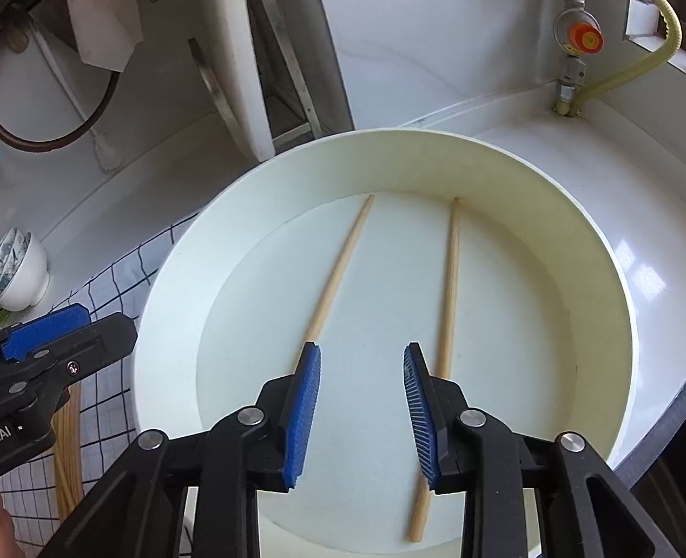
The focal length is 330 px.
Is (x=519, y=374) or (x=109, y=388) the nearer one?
(x=519, y=374)

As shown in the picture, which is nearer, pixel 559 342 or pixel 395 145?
pixel 559 342

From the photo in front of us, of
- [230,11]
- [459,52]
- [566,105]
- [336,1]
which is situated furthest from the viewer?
[566,105]

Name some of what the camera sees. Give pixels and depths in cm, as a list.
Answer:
- round cream tray (603, 299): 14.3 cm

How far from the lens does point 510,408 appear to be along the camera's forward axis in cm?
16.4

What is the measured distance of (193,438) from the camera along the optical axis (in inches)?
2.91

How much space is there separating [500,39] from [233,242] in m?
0.330

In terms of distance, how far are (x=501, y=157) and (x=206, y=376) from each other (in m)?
0.256

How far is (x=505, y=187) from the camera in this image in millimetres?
207

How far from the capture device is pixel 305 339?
21.4 centimetres

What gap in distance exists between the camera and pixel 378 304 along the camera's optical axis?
0.219m

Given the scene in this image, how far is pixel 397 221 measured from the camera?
0.251 m

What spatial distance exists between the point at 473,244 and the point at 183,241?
207mm

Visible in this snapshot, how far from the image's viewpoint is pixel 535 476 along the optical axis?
0.196 feet

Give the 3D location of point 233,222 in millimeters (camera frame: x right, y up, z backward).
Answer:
(-85, 43, -247)

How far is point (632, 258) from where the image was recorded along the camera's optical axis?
208 mm

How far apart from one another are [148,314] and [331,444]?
14.2cm

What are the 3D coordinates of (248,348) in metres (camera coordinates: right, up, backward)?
(-0.067, -0.049, -0.224)
